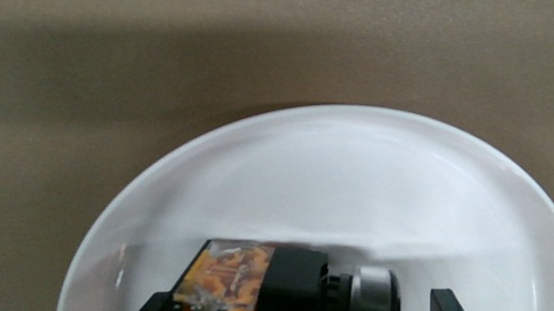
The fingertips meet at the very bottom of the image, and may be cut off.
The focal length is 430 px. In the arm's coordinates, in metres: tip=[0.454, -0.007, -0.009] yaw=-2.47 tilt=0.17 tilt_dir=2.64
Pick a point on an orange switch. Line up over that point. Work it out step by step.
Orange switch: at (285, 310)
Spot straight below the gripper: (303, 298)
Error right in the picture ≈ -0.005 m
Error up in the picture ≈ 0.024 m, after correcting for the viewing angle (in raw pixels, the point is below the landing spot)
Picture right, in the arm's axes = (cos(yaw), sin(yaw)) = (cos(-2.47), sin(-2.47)) = (-0.783, -0.622)
Picture up, in the arm's axes = (-sin(yaw), cos(yaw)) = (0.622, -0.783)
Move = error right · picture right + error up · picture up = -0.005 · (-0.783, -0.622) + 0.024 · (0.622, -0.783) = (0.019, -0.016) m
Target = tip + move = (0.454, -0.007) + (0.019, -0.016) = (0.473, -0.023) m
Length of the move = √(0.019² + (-0.016)²) = 0.025 m
Already lined up (within 0.02 m)? 0.025 ≥ 0.02, so no
